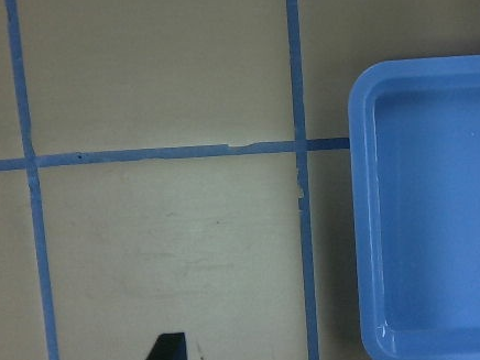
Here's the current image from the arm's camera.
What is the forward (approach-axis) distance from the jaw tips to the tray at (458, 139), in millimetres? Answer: Close to 296 mm.
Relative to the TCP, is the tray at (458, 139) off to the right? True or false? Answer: True
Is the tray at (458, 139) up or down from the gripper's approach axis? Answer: It's up.
